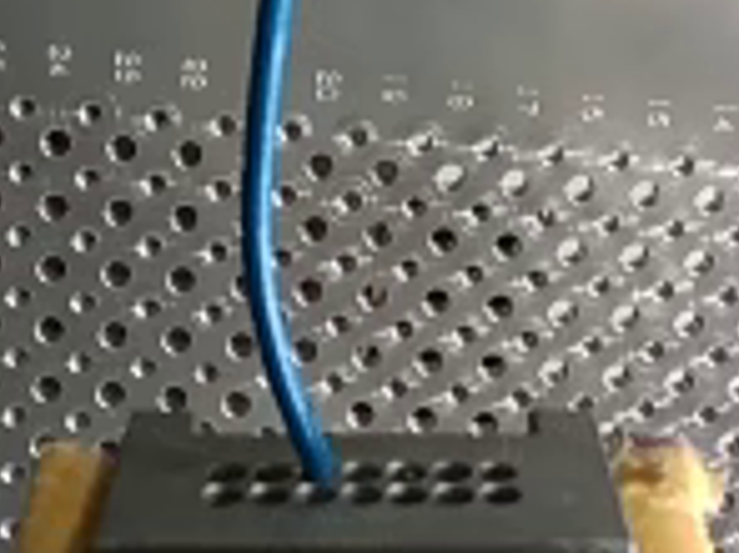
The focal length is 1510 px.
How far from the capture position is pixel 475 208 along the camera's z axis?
0.473 m

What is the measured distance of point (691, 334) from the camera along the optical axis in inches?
19.01

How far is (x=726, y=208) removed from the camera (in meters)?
0.470

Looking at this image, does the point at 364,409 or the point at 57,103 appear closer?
the point at 57,103

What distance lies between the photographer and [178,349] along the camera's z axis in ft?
1.587

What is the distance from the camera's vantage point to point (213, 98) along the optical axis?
17.97 inches

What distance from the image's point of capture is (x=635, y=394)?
48.8 cm

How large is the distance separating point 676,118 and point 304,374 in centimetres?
14.1

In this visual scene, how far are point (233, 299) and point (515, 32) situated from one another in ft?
0.395

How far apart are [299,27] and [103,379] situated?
0.424 ft

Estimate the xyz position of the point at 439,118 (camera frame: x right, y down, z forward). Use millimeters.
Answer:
(21, -48, 460)

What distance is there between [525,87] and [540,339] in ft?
0.266

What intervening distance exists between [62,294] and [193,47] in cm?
8.9

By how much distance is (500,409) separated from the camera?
19.27 inches

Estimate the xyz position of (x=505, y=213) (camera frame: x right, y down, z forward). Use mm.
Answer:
(42, -19, 469)

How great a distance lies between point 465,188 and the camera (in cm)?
46.6

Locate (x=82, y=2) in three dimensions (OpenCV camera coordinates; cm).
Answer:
(-8.5, -8.1, 44.7)

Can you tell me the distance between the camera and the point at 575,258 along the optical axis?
47.6 centimetres

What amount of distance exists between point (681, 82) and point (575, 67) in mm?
32
